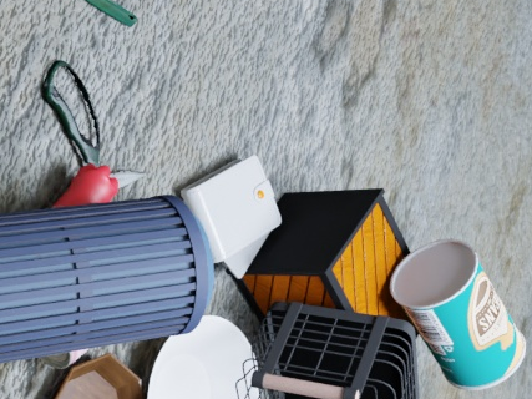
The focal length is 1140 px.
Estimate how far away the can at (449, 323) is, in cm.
127.5
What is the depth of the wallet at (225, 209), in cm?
126.9
